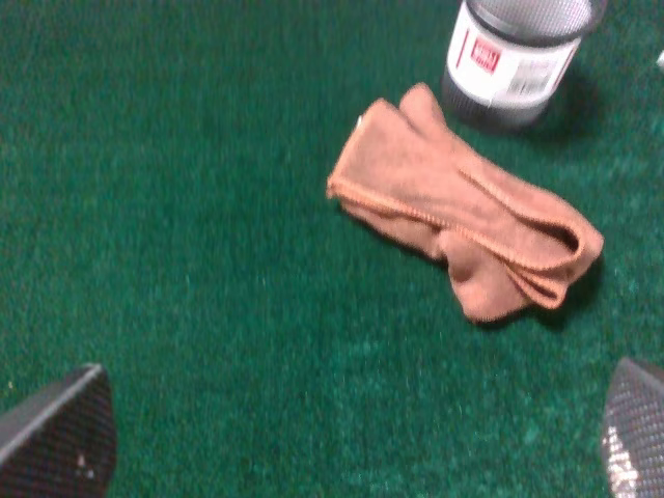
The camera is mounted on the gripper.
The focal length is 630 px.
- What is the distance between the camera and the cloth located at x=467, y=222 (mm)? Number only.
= 367
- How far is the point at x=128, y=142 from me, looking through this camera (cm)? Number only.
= 42.2
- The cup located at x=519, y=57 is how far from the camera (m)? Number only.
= 0.382
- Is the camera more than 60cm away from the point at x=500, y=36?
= No
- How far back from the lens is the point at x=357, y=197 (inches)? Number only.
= 15.1
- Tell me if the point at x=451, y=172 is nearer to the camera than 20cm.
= No
